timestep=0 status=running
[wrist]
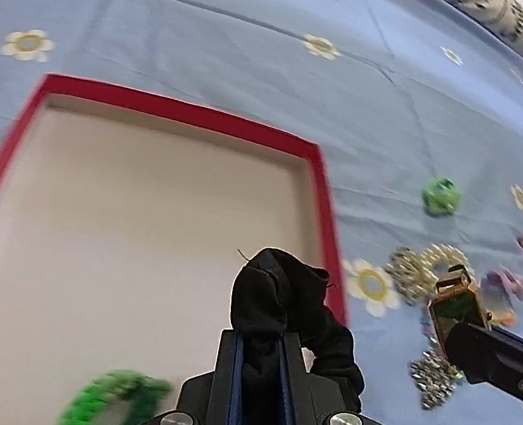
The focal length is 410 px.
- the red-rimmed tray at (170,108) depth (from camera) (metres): 0.28
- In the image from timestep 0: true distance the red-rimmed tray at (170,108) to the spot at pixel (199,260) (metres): 0.11
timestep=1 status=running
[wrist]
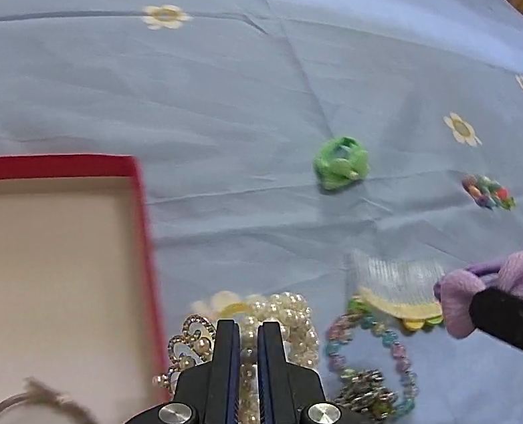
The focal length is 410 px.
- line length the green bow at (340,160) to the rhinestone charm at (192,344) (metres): 0.19
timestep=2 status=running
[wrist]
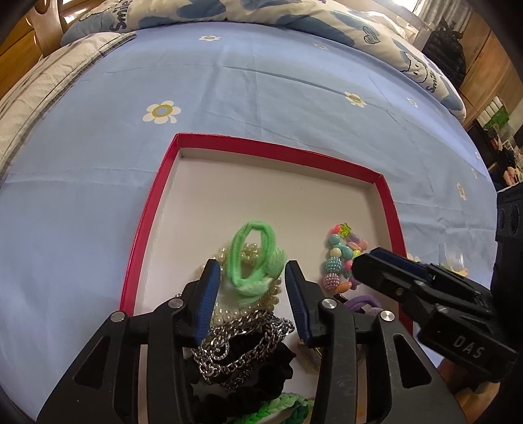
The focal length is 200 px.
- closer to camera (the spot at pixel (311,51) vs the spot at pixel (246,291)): spot at pixel (246,291)
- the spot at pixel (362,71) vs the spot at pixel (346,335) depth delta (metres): 0.33
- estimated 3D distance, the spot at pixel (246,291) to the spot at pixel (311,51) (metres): 0.55
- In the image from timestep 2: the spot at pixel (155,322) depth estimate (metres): 0.06
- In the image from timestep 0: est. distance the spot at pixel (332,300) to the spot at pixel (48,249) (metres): 0.17
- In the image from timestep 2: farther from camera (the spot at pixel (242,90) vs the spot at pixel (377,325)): spot at pixel (242,90)
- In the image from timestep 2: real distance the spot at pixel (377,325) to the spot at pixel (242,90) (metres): 0.28
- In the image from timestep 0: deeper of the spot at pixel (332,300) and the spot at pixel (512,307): spot at pixel (512,307)
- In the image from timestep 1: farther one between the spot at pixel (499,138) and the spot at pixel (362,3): spot at pixel (362,3)
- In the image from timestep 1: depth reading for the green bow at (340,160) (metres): 0.29
